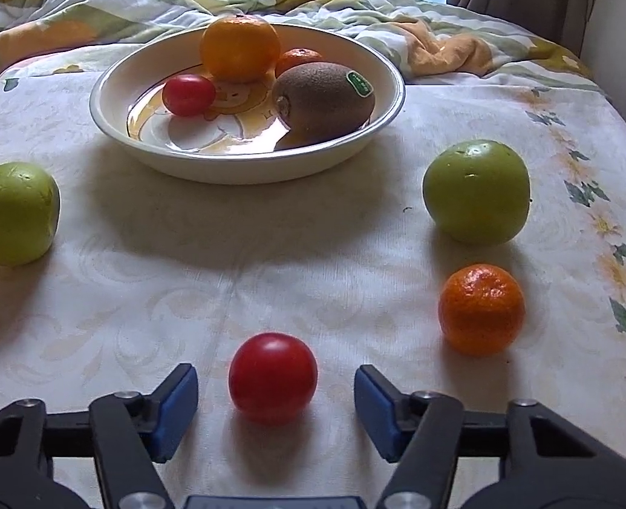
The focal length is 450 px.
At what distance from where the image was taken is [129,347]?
0.554ft

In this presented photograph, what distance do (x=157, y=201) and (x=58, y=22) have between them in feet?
2.618

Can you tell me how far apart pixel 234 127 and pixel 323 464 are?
0.202 metres

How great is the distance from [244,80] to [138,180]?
11.1 centimetres

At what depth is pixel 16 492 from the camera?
4.8 centimetres

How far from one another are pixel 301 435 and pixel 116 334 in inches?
3.38

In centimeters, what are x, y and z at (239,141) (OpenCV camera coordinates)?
(-4.2, -6.6, 25.7)

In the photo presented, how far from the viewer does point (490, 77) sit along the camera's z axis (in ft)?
2.545

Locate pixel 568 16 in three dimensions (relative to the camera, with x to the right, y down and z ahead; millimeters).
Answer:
(781, -709, 1054)

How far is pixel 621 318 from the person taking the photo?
0.635ft

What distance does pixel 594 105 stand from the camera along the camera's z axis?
336mm

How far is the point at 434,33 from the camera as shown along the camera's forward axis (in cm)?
93.0

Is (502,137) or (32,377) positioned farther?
(502,137)

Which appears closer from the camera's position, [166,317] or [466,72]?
[166,317]

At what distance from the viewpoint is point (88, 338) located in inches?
6.66

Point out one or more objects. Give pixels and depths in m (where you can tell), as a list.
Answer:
- red tomato [273, 379]: 0.141 m
- kiwi [325, 95]: 0.234 m
- cream bowl [122, 125]
- green apple [476, 192]: 0.193 m
- mandarin [482, 310]: 0.161 m

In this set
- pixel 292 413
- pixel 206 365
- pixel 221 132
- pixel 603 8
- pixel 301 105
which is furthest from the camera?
pixel 603 8

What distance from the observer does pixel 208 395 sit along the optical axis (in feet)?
0.519
